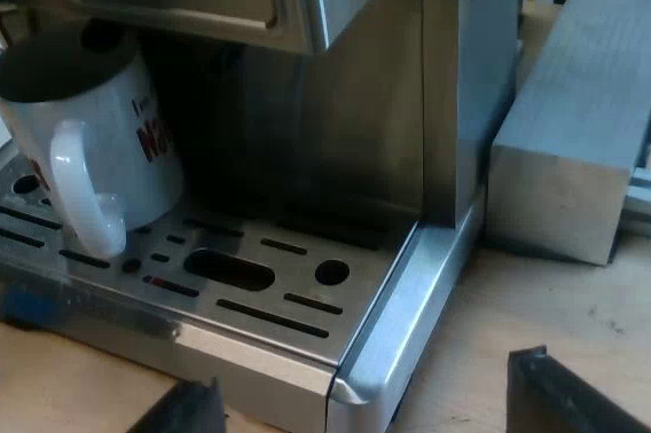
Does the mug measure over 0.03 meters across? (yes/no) Yes
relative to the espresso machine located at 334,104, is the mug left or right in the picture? Left
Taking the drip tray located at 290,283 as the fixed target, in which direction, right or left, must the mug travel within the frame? Right
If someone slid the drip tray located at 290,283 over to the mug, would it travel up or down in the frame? Up
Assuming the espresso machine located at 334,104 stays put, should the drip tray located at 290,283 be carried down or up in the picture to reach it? Up
